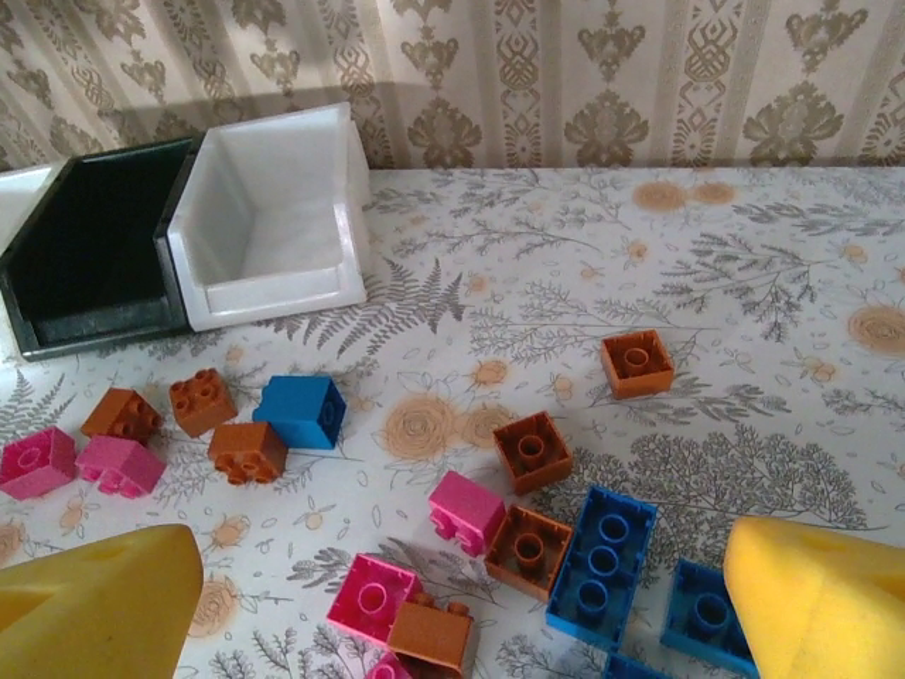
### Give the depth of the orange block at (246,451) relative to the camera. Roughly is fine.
The orange block at (246,451) sits about 30 centimeters away.

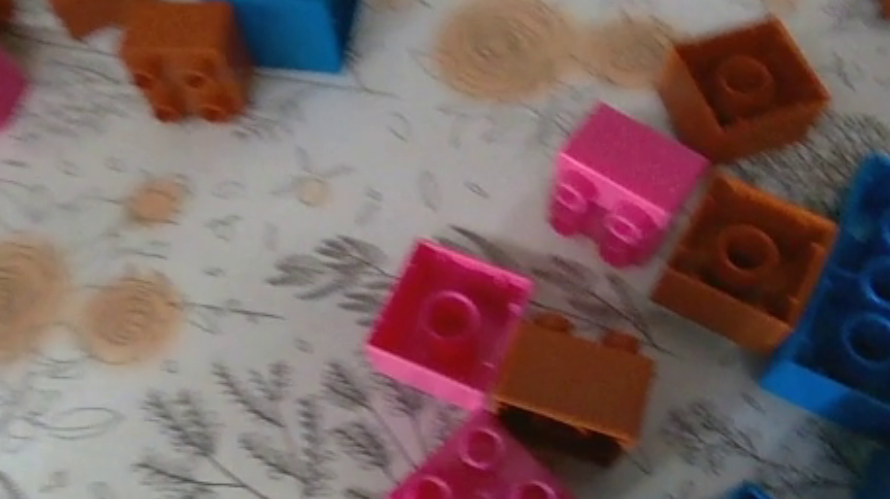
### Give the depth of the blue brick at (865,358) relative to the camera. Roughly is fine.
The blue brick at (865,358) sits about 18 centimeters away.

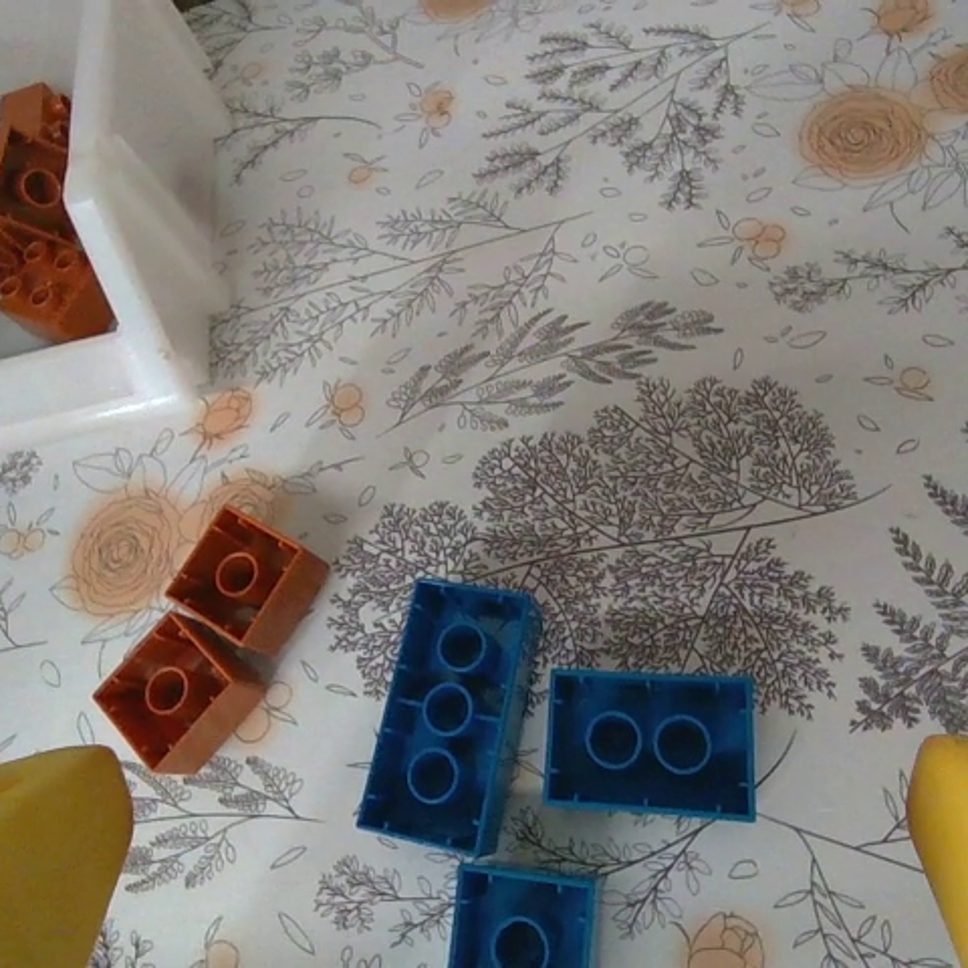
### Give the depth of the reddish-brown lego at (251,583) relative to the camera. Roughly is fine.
The reddish-brown lego at (251,583) sits about 23 centimeters away.

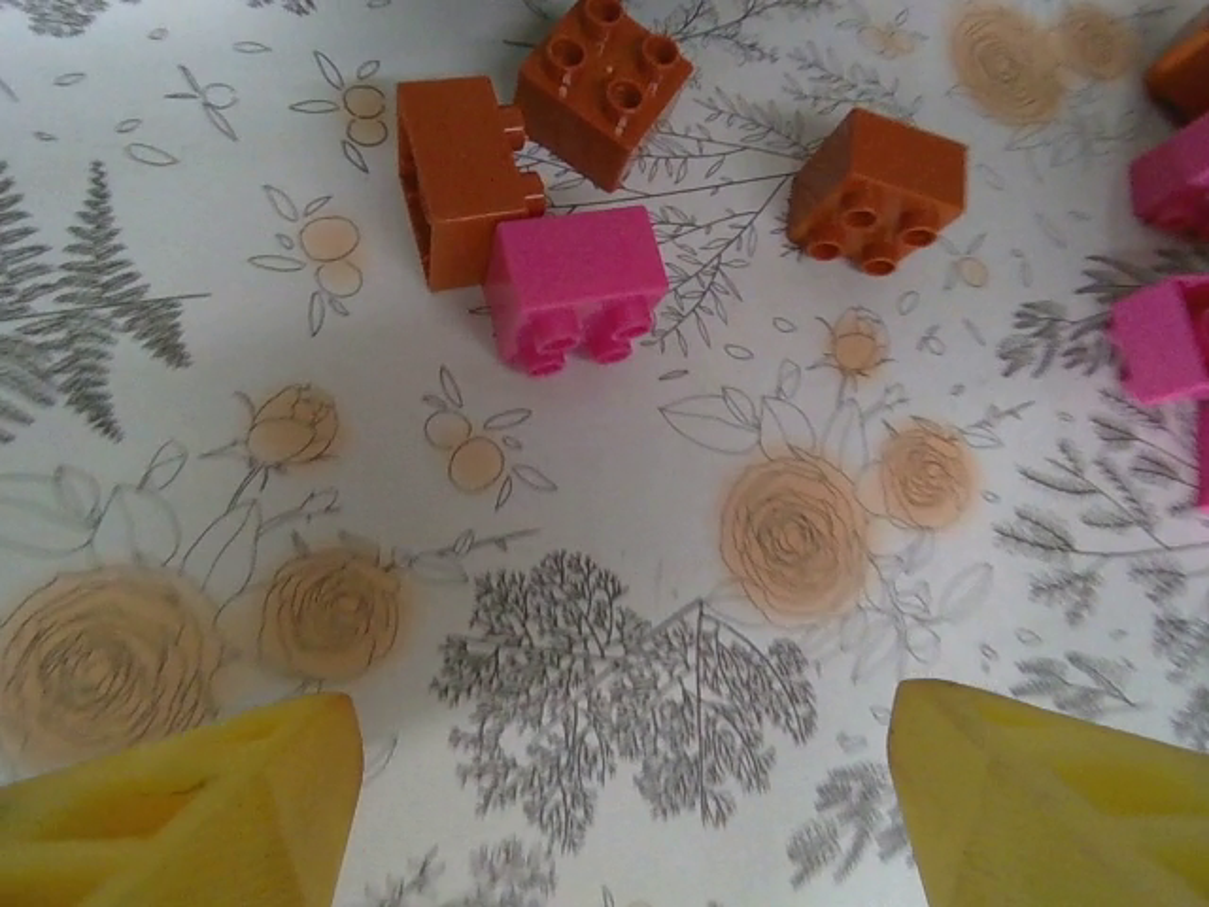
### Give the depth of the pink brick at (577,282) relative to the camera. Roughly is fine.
The pink brick at (577,282) sits about 14 centimeters away.

